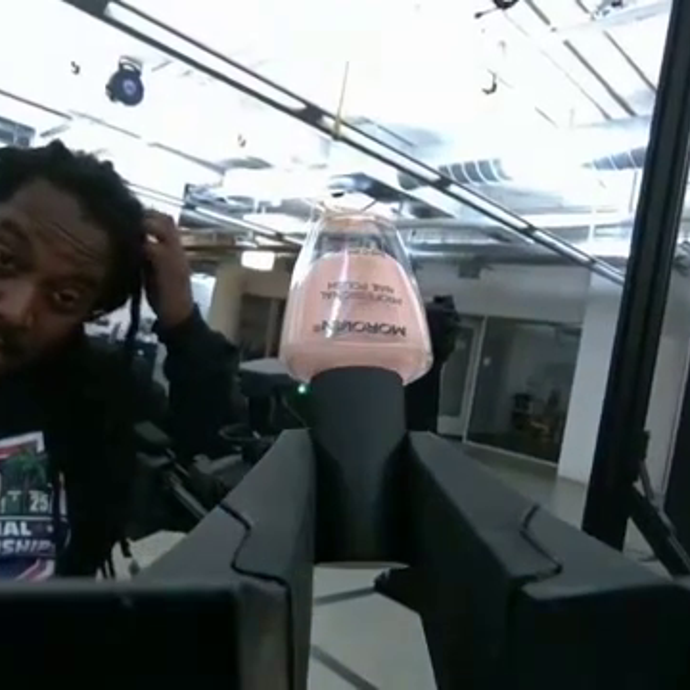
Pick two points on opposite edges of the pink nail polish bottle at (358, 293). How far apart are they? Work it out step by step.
True span ≈ 2.3 cm
Endpoints: (291, 292), (419, 295)
Apparent span = √((419 − 291)² + (295 − 292)²) = 128 px
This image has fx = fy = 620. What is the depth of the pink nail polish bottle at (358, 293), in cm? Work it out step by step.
Depth = focal length × true span / apparent span = 620 × 2.3 / 128 = 11.1 cm
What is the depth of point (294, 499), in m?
0.08
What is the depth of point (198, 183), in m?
4.87
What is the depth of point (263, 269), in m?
4.79
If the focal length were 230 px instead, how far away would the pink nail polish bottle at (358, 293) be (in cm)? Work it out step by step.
Depth = focal length × true span / apparent span = 230 × 2.3 / 128 = 4.1 cm
